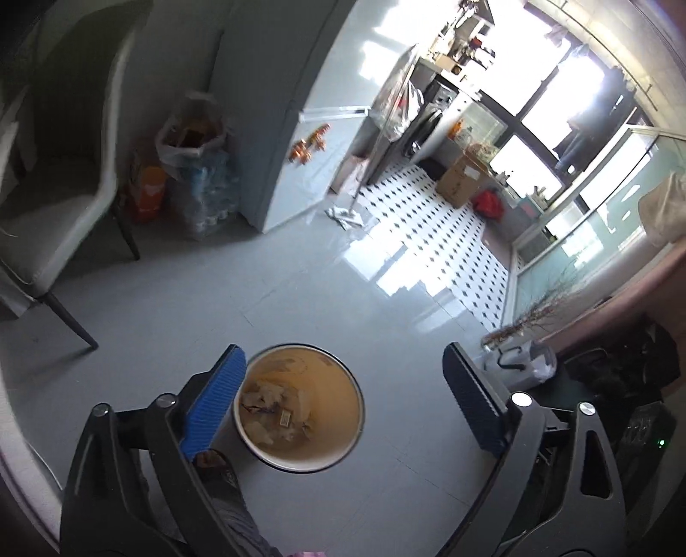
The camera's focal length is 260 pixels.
**Question:** quick check: pixel (411, 262) or pixel (355, 280) closer to cam?
**Answer:** pixel (355, 280)

**Question:** please estimate depth for pixel (548, 173)
No need to be exact.
**Answer:** 193 centimetres

**Question:** Pixel (420, 304) further away than pixel (121, 276)? Write 1 for yes and 0 for no.
**Answer:** 1

**Question:** Would you say pixel (362, 198) lies more than 70 centimetres from where the camera is? Write 1 for yes and 0 for no.
**Answer:** 1

**Question:** Say how far pixel (437, 244) is from pixel (362, 198). No need to be exact.
**Answer:** 58 centimetres

